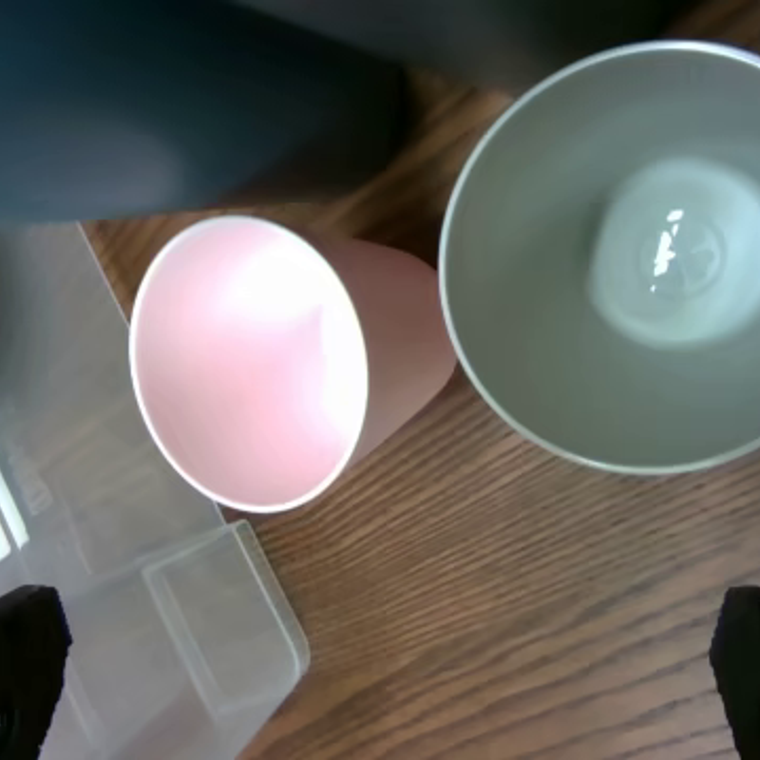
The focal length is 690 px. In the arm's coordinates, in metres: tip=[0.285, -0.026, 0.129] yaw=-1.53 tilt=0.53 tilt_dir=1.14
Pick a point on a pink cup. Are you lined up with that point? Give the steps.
Pink cup: at (286, 324)
Going straight down, the gripper lands at: (586, 413)
Offset right in the image ≈ -0.090 m
Offset up in the image ≈ 0.026 m
Image right, in the arm's axes = (cos(yaw), sin(yaw)) = (cos(-1.53), sin(-1.53)) = (0.041, -0.999)
Image up, in the arm's axes = (-sin(yaw), cos(yaw)) = (0.999, 0.041)
Move = offset right · image right + offset up · image up = -0.090 · (0.041, -0.999) + 0.026 · (0.999, 0.041) = (0.022, 0.091) m
New position = tip + move = (0.285, -0.026) + (0.022, 0.091) = (0.307, 0.065) m
Distance to move = √(0.022² + 0.091²) = 0.094 m
Lined up (within 0.02 m)? 0.094 ≥ 0.02, so no
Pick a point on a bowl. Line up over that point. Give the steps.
Bowl: at (666, 241)
Going straight down, the gripper lands at: (586, 413)
Offset right in the image ≈ 0.019 m
Offset up in the image ≈ 0.052 m
Image right, in the arm's axes = (cos(yaw), sin(yaw)) = (cos(-1.53), sin(-1.53)) = (0.041, -0.999)
Image up, in the arm's axes = (-sin(yaw), cos(yaw)) = (0.999, 0.041)
Move = offset right · image right + offset up · image up = 0.019 · (0.041, -0.999) + 0.052 · (0.999, 0.041) = (0.053, -0.017) m
New position = tip + move = (0.285, -0.026) + (0.053, -0.017) = (0.338, -0.043) m
Distance to move = √(0.053² + (-0.017)²) = 0.056 m
Already lined up (within 0.02 m)? 0.056 ≥ 0.02, so no
